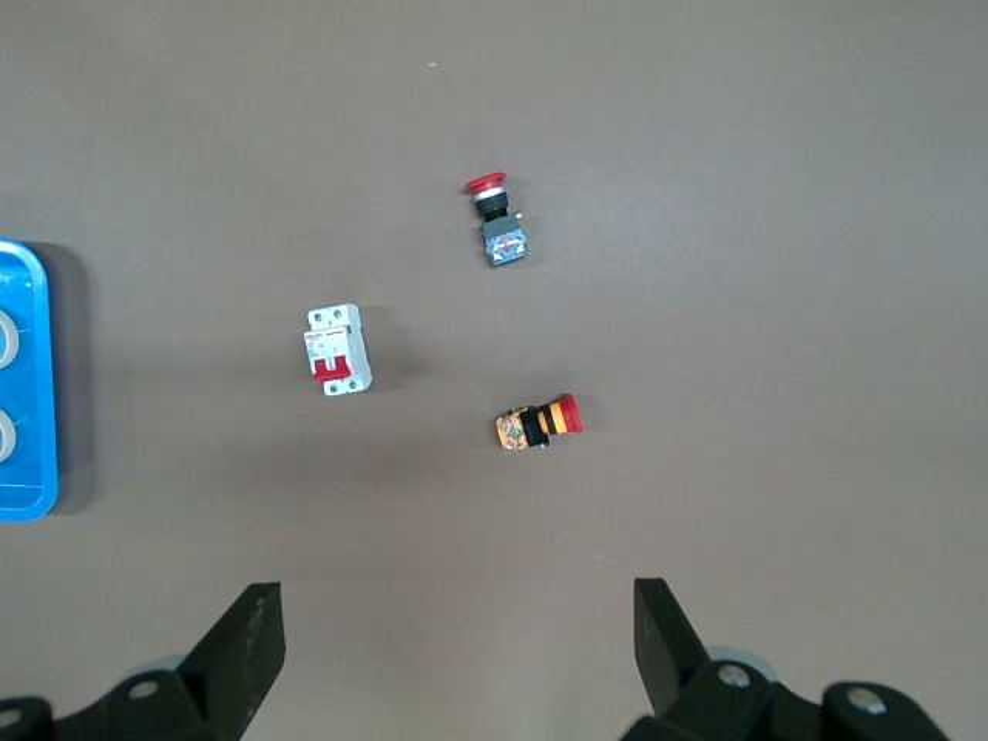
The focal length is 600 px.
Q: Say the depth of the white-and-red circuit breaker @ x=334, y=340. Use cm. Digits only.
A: 50.2
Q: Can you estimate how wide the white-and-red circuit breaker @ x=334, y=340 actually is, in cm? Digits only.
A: 4.9
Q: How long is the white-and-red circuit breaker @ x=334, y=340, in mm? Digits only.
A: 75
